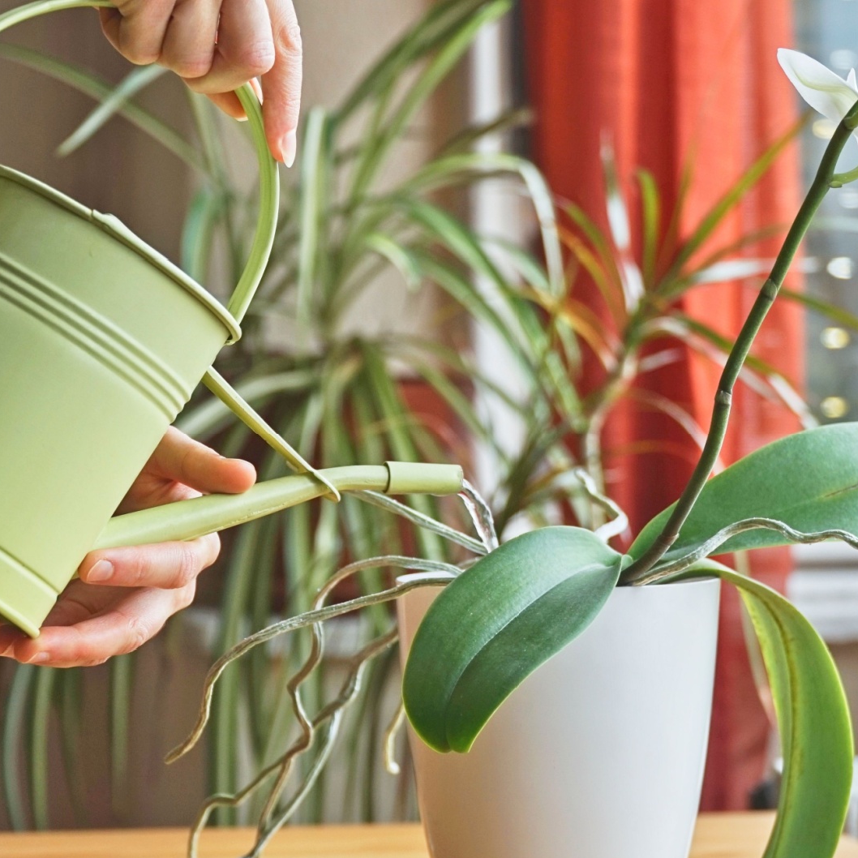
1. How far off is the watering can rim from whoever took this picture, in centimetres?
62.2 cm
2. How much distance separates the camera from the orchid stem, in centimetres?
63.4 cm
3. Determine the distance from pixel <67, 385> to the watering can rim near <123, 237>. In centimetres, please.
5.5 cm
